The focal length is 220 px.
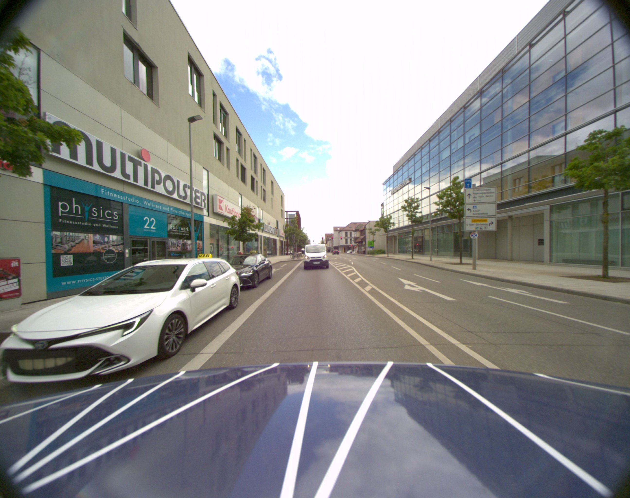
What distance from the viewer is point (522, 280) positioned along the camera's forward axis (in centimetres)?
1075

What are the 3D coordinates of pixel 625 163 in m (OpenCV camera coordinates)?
(11.83, -3.37, 8.46)

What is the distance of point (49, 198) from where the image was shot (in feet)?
23.5

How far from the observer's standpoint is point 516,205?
18.1 metres

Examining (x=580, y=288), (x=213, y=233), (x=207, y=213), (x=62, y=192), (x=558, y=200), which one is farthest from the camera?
(x=213, y=233)

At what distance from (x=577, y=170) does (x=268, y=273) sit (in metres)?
15.9

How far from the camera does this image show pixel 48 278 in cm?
707

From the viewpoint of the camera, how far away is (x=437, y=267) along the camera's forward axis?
59.8ft

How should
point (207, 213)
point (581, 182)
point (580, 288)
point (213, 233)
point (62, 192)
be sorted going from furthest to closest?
point (213, 233) > point (207, 213) > point (581, 182) > point (580, 288) > point (62, 192)

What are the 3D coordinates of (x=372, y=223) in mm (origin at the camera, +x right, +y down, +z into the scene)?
(15011, -7591, 59406)

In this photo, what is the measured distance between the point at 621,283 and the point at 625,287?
4.51 ft

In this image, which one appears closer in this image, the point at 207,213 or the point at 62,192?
the point at 62,192

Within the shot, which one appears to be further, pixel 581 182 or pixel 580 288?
pixel 581 182

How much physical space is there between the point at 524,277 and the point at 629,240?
603 centimetres

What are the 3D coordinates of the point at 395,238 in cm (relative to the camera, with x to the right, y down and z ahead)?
(1702, -273, 4764)

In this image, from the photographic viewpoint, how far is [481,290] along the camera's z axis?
897cm

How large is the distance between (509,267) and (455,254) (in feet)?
34.1

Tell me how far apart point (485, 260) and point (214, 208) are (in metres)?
26.2

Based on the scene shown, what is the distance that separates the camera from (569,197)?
14.3 m

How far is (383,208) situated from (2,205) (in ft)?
209

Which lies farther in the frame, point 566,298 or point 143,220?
point 143,220

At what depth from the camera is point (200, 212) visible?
53.5ft

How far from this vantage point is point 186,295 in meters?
3.87
